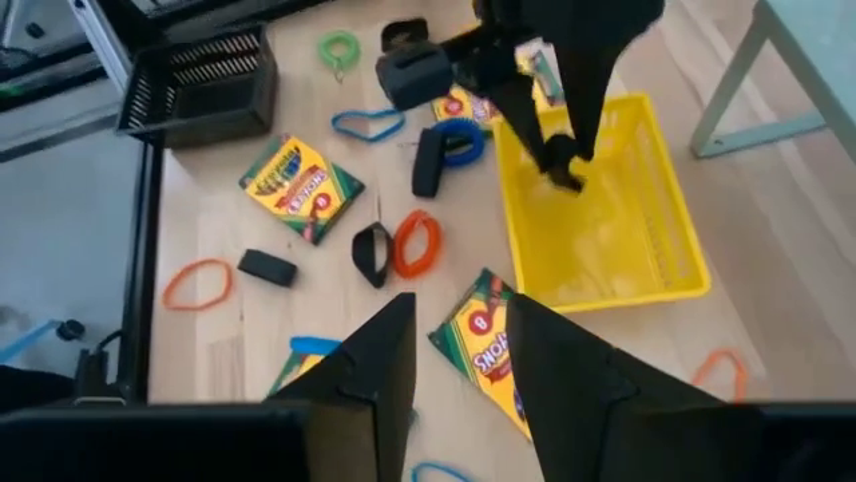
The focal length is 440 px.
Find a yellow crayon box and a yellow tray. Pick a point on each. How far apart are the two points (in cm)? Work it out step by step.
Yellow crayon box: pixel (301, 186), depth ≈ 40.7 cm
Yellow tray: pixel (605, 243), depth ≈ 33.4 cm
Gap across the image ≈ 26.0 cm
Depth gap = 40.7 - 33.4 = 7.3 cm
Total distance = √(gap across the image² + depth gap²) = √(26.0² + 7.3²) = 27.0 cm
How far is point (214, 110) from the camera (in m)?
0.483
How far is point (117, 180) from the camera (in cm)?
164.2
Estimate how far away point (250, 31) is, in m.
0.448
